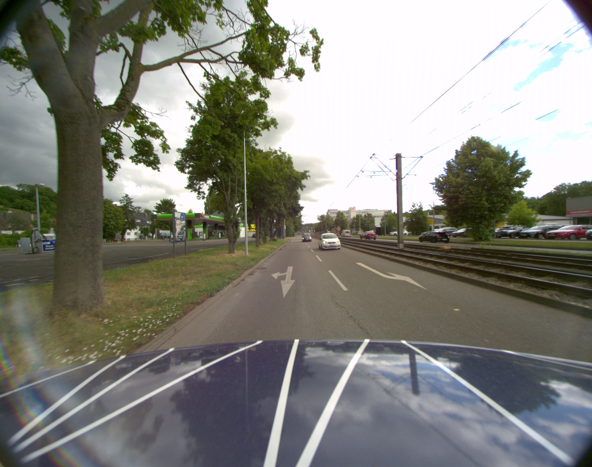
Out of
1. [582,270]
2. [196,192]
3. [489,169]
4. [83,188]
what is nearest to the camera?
[83,188]

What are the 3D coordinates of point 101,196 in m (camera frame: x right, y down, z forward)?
(-60.52, -12.09, 64.21)

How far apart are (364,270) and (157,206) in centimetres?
7283

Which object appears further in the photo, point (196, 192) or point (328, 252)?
point (328, 252)

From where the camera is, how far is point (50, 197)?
315cm

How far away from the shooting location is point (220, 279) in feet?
23.3

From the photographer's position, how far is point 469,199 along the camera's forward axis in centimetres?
2166

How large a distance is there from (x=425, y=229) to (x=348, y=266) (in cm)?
4256

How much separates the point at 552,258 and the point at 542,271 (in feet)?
13.5

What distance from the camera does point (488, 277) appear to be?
5.97 metres

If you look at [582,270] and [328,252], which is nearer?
[582,270]

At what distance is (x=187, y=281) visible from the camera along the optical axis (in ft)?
21.6

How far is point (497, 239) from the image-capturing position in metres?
23.9

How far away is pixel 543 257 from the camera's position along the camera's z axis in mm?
9547

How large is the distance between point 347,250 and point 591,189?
363ft

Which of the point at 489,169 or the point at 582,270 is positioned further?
the point at 489,169

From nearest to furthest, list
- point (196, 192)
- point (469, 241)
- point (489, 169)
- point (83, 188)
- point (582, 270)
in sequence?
point (83, 188), point (582, 270), point (196, 192), point (489, 169), point (469, 241)

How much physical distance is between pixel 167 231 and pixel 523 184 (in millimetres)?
75439

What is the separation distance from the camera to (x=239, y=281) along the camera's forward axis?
285 inches

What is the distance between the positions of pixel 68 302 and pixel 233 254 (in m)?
9.96

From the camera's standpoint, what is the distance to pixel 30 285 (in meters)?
6.44

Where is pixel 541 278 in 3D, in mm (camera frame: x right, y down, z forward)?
(6985, 1213, 5948)

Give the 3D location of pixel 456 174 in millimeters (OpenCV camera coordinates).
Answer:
(19309, -7471, 25230)
